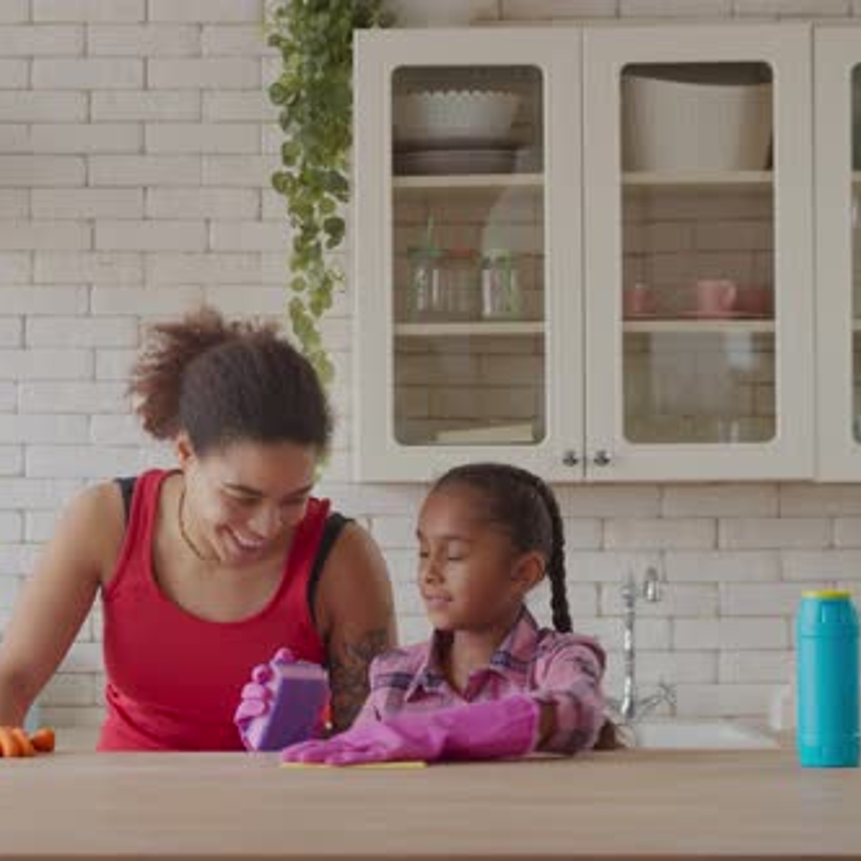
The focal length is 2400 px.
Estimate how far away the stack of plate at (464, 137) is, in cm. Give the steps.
Endpoints: (392, 125), (515, 125)
Actual size: about 24.4 cm
Size in pixels = 515 - 392 = 123 px
Distance from the camera = focal length * actual size / size in pixels = 2400 * 24.4 / 123 = 476.1 cm
